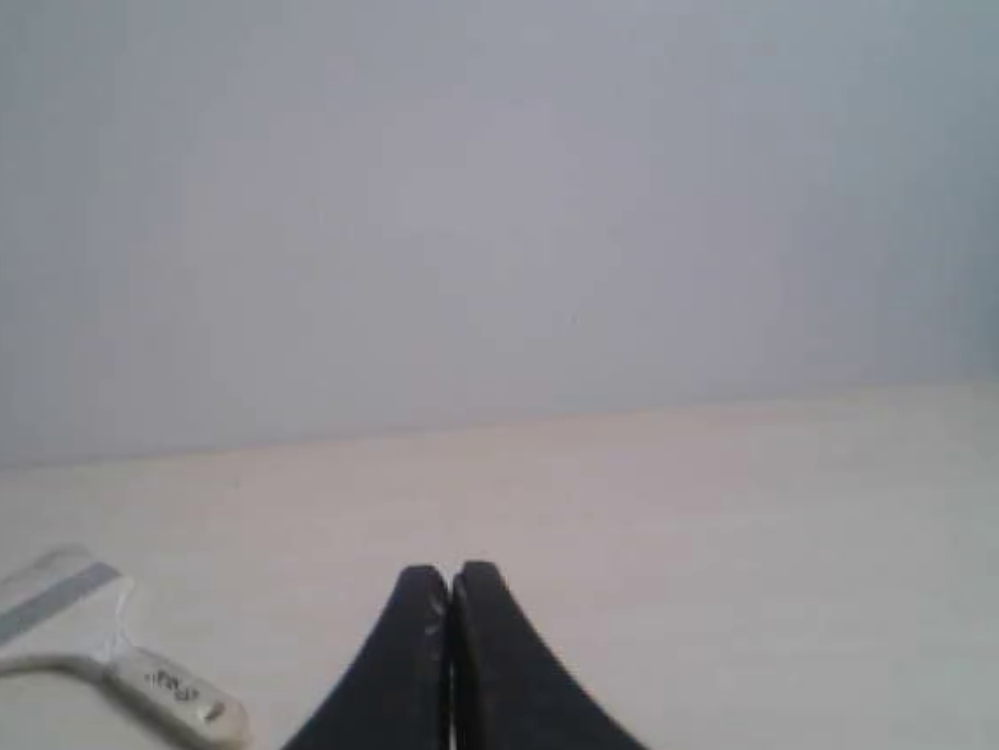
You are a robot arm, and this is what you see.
Input: To get my fingers lined up with the brush handle, which way and how far do I move sideways, in cm?
Output: It's 11.2 centimeters to the left.
Input: How far is the brush handle beyond where the jaws currently end, along the gripper axis, in cm?
Output: Estimated 24.7 centimeters.
Input: In the eye-in-hand camera, how far vertically is the brush handle from the gripper's approach line, in cm?
Output: You need 22.9 centimeters down.
